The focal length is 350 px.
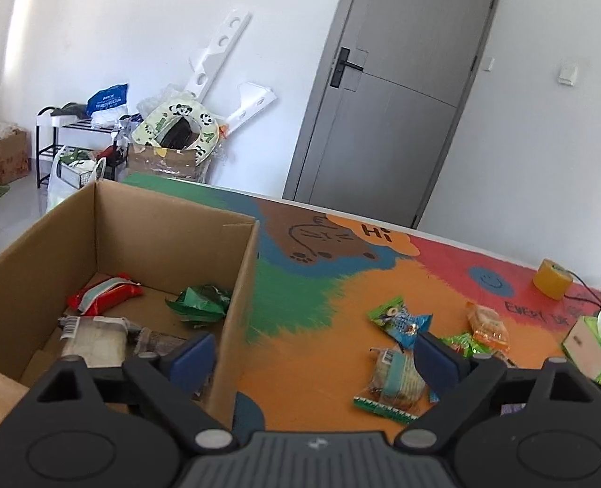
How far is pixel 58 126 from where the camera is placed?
1.581 meters

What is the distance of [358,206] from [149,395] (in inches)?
82.12

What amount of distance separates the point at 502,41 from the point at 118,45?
6.966 feet

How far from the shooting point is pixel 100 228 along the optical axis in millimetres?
281

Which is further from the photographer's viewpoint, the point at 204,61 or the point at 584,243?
the point at 204,61

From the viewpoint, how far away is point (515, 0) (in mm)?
1266

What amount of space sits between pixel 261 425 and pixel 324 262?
0.256 metres

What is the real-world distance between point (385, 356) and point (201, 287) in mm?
170

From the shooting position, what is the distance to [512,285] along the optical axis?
54.1 cm

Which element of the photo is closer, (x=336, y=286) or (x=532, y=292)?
(x=336, y=286)

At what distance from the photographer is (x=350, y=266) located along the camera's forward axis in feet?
1.504

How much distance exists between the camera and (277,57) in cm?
167.1

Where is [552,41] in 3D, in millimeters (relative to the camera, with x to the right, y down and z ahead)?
(1057, -878, 1010)

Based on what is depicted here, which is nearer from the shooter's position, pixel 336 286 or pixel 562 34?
pixel 336 286

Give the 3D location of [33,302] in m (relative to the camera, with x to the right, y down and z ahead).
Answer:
(-0.197, 0.041, 0.199)

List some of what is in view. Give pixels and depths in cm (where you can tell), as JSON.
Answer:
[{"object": "green packet", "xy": [201, 301], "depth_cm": 27.1}, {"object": "pale wrapped pack", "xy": [93, 339], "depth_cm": 20.7}, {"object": "bench", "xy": [302, 311], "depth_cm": 35.4}, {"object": "cardboard box", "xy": [100, 278]}]

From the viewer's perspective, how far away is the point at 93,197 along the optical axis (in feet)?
0.869

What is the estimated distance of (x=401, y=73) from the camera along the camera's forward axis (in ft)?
5.619
